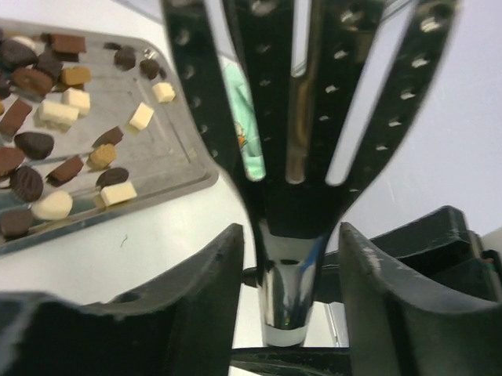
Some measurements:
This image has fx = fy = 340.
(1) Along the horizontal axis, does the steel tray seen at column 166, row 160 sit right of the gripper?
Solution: No.
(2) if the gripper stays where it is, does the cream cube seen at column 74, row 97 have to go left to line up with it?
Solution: No.
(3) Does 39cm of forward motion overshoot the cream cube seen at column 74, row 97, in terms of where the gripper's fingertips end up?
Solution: Yes.
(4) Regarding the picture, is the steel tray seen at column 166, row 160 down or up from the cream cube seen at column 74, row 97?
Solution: down
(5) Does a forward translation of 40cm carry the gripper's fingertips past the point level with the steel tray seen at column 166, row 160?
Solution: Yes.
